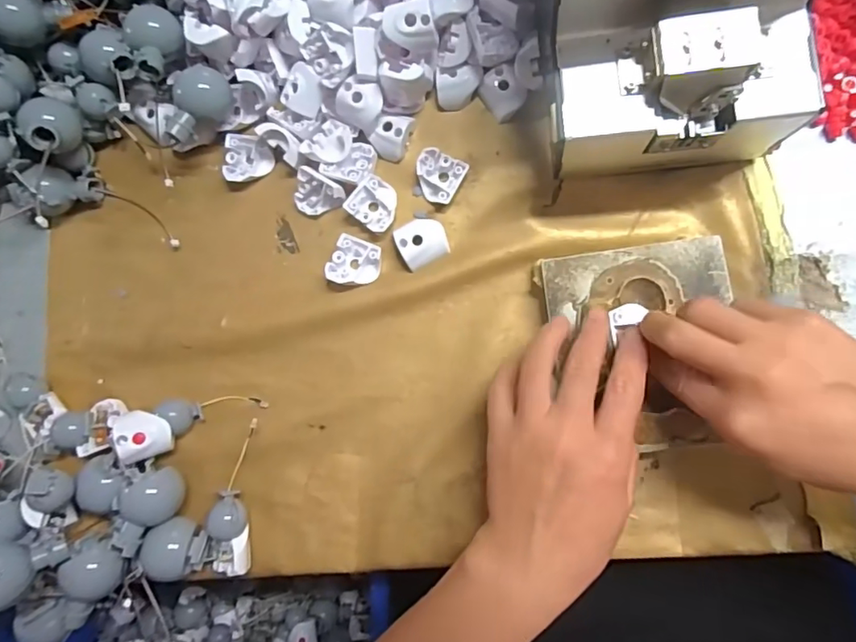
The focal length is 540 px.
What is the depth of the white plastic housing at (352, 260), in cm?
36.2
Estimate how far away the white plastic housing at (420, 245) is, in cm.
35.6
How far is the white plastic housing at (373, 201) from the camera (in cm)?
36.5
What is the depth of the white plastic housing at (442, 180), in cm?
36.3
